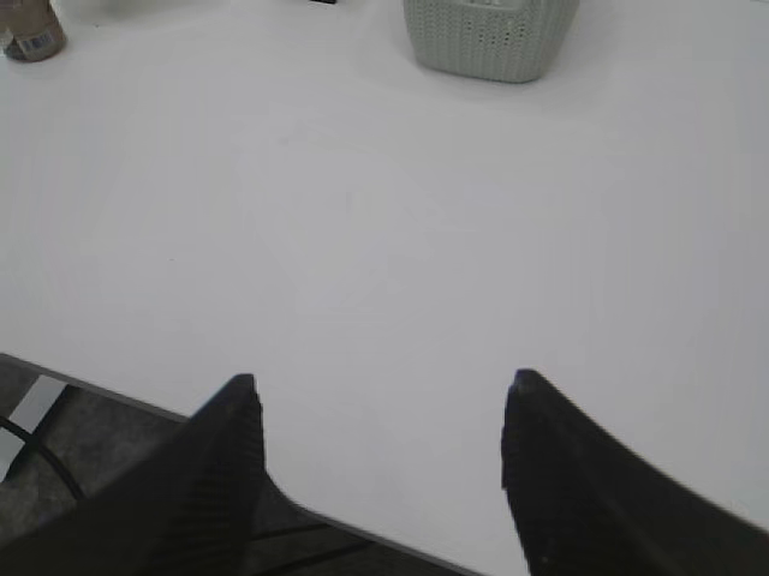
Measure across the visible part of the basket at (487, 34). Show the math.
Actual size ≈ 12.9 cm
Edge pixels: (410, 42), (562, 42)
Apparent size = 562 − 410 = 152 px
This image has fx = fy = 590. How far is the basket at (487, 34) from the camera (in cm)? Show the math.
Depth = focal length × actual size / apparent size = 590 × 12.9 / 152 = 50.1 cm
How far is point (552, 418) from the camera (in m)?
0.095
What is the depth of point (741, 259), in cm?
39.9
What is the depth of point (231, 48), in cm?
56.3
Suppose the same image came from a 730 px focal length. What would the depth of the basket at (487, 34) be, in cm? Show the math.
Depth = focal length × actual size / apparent size = 730 × 12.9 / 152 = 62.0 cm
